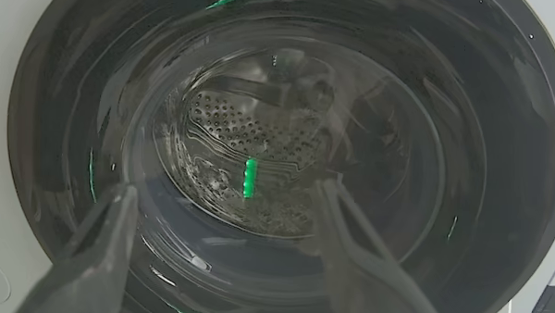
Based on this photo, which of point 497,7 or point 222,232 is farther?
point 222,232

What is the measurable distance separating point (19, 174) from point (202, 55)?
21.6 centimetres

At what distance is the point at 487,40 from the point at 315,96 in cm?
15.8

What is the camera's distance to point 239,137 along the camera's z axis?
488 millimetres

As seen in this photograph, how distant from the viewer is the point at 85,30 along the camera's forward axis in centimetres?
35.5

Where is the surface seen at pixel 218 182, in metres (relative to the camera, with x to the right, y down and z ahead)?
(-0.069, 0.030, 0.520)

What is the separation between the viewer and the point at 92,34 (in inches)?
14.08

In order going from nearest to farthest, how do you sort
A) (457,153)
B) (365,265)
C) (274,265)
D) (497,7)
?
(365,265) < (497,7) < (457,153) < (274,265)

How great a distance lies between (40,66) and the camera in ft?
1.218

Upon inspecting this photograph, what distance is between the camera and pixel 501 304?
1.485 ft

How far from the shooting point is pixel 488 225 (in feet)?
1.403

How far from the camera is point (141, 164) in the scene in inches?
18.39

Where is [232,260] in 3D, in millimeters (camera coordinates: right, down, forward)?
(-54, 123, 533)

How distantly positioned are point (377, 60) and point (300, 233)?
0.239 metres

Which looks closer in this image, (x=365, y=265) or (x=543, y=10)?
(x=365, y=265)

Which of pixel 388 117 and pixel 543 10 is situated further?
pixel 388 117

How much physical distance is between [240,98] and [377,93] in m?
0.133

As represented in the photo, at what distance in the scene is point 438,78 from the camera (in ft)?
1.224

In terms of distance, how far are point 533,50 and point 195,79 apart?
0.274m

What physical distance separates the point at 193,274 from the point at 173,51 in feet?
0.856

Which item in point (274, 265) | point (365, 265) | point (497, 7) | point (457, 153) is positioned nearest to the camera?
point (365, 265)

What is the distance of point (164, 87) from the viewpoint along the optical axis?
416mm

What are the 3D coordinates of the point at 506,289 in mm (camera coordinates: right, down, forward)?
(214, 125, 444)
